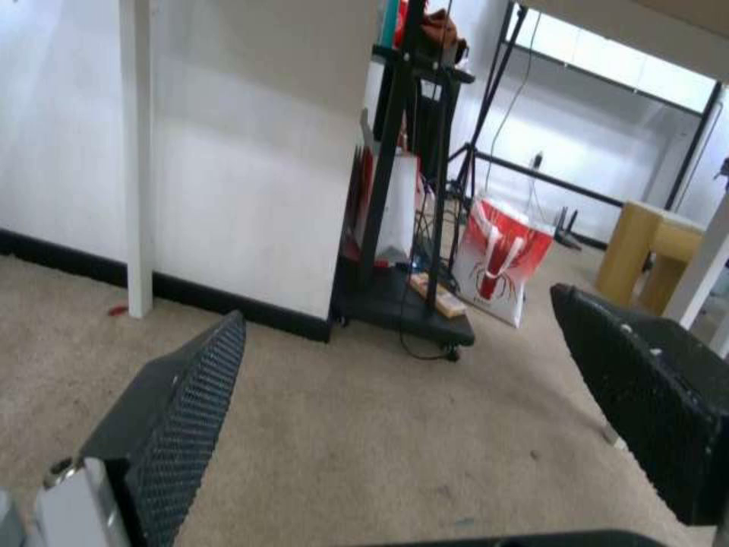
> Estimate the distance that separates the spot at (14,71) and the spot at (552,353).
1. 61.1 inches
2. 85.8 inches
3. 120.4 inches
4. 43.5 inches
1
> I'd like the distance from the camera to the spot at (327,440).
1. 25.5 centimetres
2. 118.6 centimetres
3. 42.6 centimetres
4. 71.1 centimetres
4
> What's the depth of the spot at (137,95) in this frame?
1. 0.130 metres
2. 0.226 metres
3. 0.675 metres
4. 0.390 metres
3
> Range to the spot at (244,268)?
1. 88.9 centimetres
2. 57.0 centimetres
1
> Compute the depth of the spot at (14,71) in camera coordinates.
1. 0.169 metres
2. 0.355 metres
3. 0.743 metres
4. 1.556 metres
3
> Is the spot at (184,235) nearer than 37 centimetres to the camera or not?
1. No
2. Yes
1
